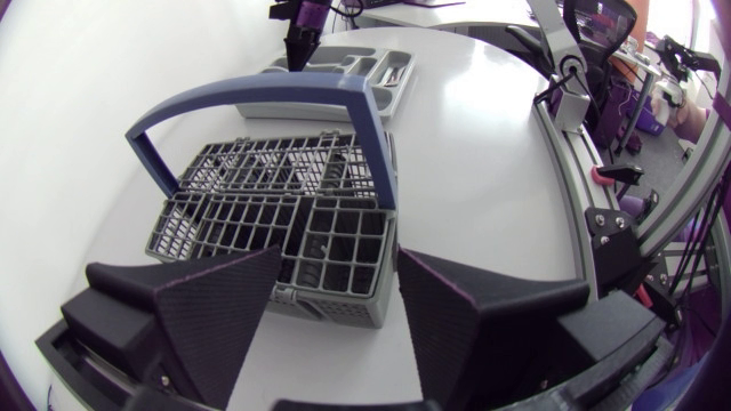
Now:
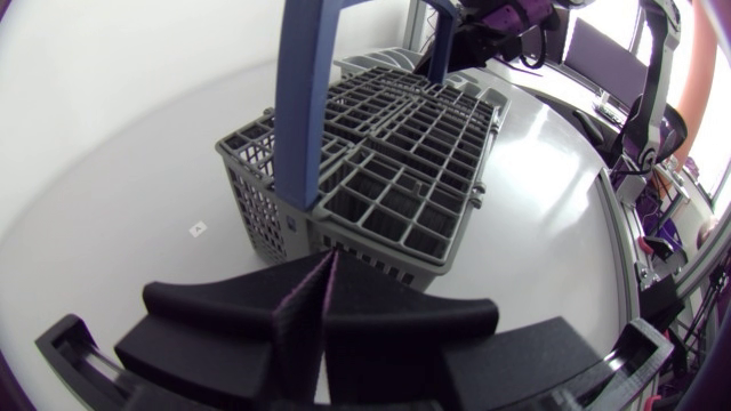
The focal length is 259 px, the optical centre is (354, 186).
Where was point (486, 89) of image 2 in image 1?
[384, 56]
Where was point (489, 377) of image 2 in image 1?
on the gripper
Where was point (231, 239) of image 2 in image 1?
hidden
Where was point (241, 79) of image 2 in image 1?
[164, 148]
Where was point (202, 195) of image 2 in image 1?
hidden
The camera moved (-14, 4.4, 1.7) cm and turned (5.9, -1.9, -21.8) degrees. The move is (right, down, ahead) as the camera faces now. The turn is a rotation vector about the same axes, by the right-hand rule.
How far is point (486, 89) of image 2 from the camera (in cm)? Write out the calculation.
Match in image 1: (384, 56)
Lens distortion: too large to triangulate
Depth by eye ~ 53.4 cm
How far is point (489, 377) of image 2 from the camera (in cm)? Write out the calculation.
Match in image 1: it moves with the camera, so can't triangulate
Depth by eye ~ 3.0 cm
